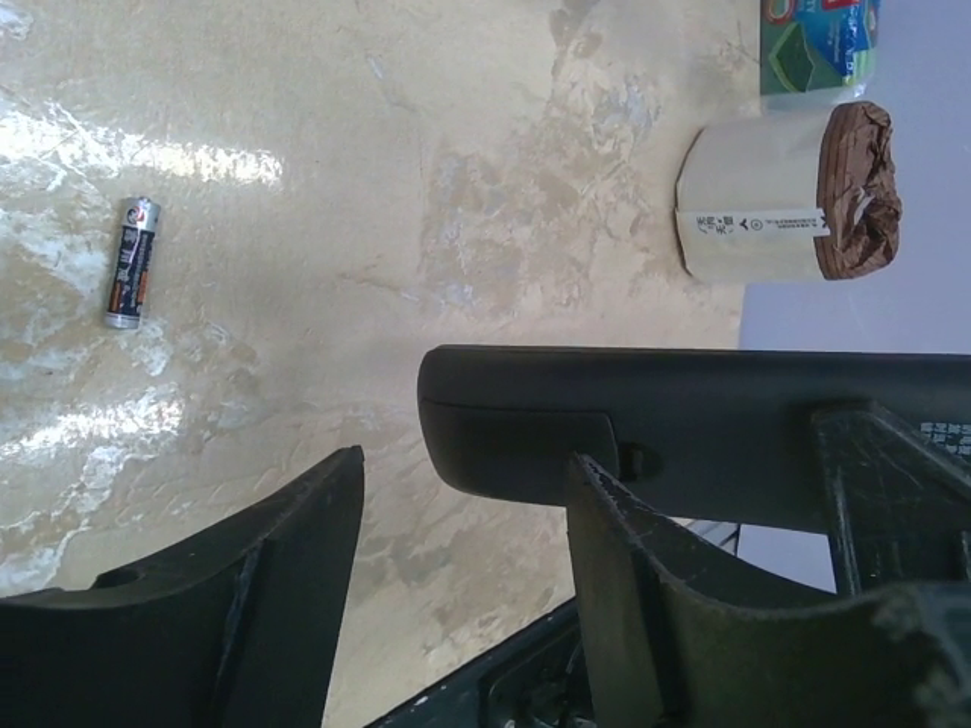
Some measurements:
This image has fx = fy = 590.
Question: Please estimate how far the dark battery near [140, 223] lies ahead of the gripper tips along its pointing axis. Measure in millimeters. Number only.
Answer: 81

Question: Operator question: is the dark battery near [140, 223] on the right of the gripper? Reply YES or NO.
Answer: NO

